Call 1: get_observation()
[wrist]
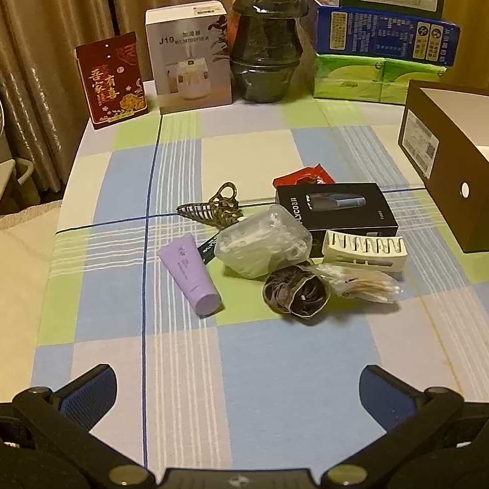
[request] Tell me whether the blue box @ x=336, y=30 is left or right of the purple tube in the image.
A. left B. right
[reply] B
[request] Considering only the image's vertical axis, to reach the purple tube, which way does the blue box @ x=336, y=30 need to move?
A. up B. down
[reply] B
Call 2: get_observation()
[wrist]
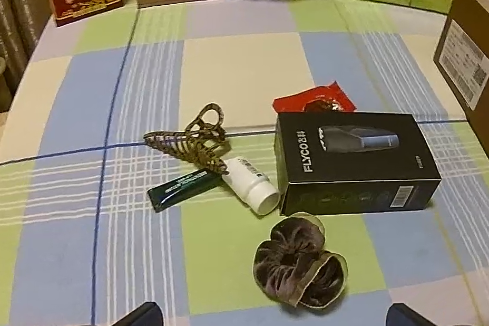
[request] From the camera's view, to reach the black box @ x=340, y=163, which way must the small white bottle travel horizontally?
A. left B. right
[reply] B
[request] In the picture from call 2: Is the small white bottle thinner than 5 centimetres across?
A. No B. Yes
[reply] B
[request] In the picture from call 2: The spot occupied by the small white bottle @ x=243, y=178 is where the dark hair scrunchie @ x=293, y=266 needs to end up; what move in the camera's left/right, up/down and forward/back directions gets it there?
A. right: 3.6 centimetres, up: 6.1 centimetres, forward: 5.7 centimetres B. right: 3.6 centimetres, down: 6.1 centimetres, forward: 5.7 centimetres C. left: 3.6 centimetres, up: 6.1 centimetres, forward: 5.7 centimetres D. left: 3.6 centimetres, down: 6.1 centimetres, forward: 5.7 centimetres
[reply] C
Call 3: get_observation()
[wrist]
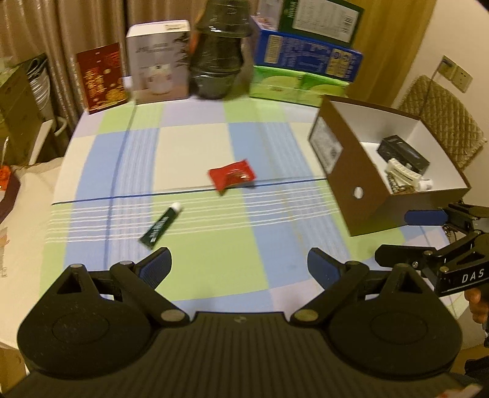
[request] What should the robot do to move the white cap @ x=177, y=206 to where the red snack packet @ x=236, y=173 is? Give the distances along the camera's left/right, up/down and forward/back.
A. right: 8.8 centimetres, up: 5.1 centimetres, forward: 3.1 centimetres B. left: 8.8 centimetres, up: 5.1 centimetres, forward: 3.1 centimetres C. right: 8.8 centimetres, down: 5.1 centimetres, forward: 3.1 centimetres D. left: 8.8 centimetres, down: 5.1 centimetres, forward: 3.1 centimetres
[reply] A
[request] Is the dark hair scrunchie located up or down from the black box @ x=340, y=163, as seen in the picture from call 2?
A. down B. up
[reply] A
